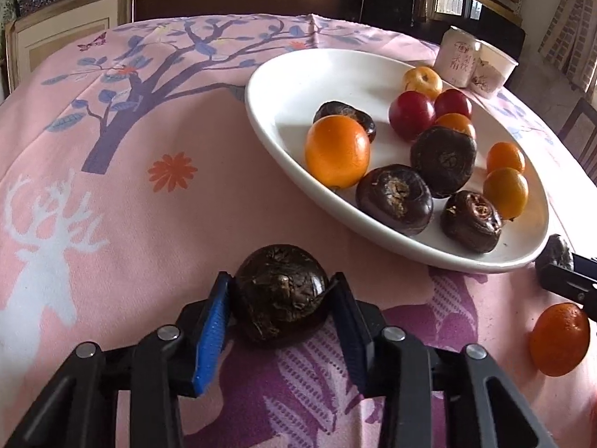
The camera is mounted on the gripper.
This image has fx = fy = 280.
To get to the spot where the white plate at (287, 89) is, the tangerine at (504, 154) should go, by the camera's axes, 6.9 in left, 2.0 in up and 1.5 in forward.
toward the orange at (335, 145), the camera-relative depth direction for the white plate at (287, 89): closer
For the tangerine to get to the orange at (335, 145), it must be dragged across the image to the left.
